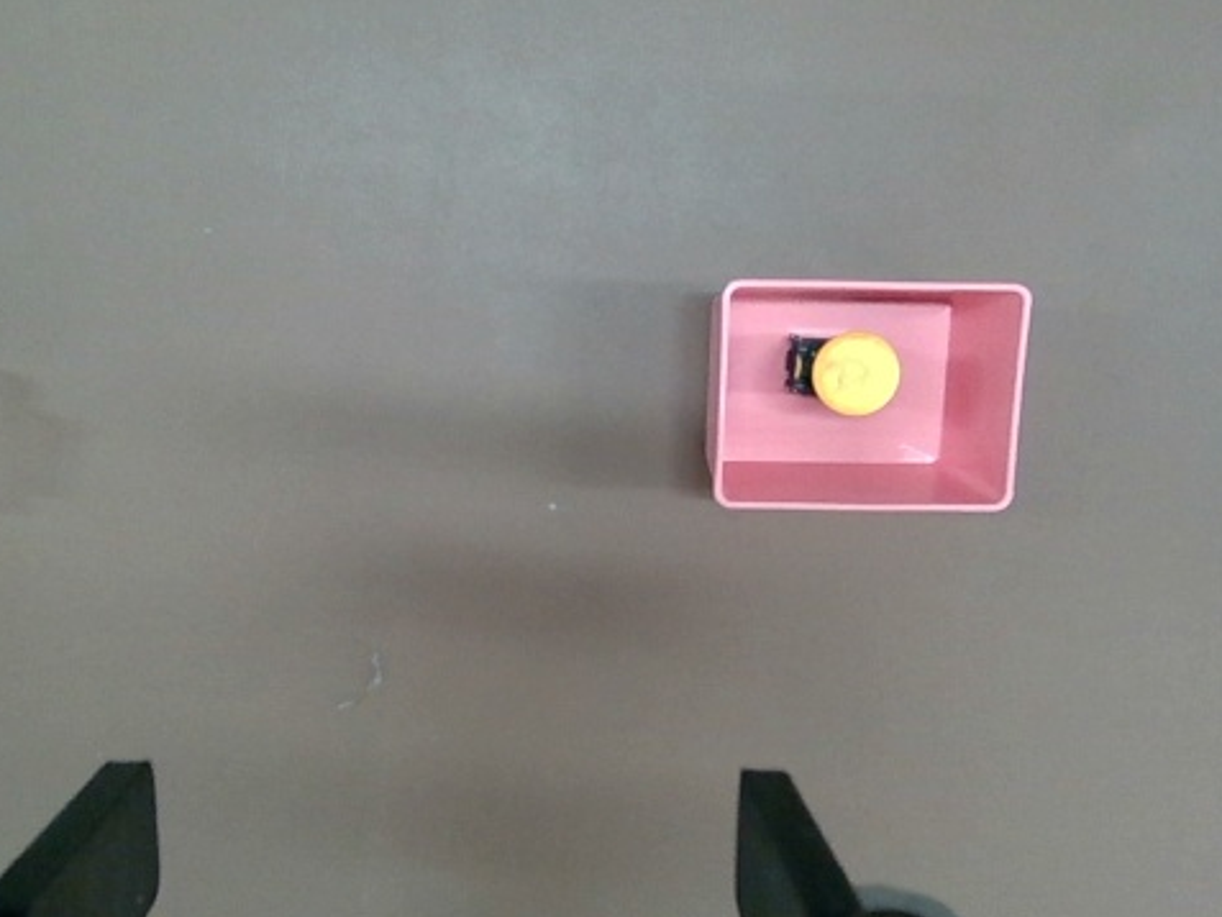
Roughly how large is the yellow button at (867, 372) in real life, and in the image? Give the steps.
Real span ≈ 4.0 cm
Edges: (813, 372), (900, 372)
Span in pixels = 900 − 813 = 87 px
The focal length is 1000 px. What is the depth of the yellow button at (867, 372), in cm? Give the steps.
Depth = focal length × real span / span in pixels = 1000 × 4.0 / 87 = 46.0 cm
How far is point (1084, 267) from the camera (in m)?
0.525
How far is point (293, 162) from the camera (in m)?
0.521
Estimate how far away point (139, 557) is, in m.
0.559
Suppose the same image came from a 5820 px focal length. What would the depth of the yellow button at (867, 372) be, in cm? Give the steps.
Depth = focal length × real span / span in pixels = 5820 × 4.0 / 87 = 267.6 cm
